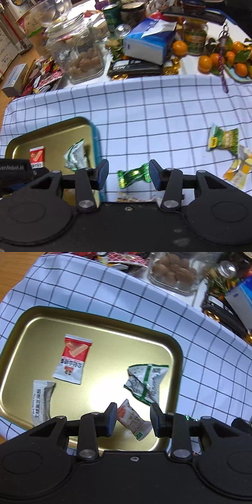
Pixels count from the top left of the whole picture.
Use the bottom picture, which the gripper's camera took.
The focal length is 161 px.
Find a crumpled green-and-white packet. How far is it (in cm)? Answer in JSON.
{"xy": [147, 382], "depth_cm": 23.0}
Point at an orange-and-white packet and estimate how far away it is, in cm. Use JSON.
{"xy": [133, 420], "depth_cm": 23.3}
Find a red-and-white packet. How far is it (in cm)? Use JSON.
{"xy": [73, 359], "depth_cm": 24.8}
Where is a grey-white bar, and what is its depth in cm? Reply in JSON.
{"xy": [40, 402], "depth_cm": 21.0}
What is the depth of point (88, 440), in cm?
7.0
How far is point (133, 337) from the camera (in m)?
0.282
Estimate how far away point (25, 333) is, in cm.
25.5
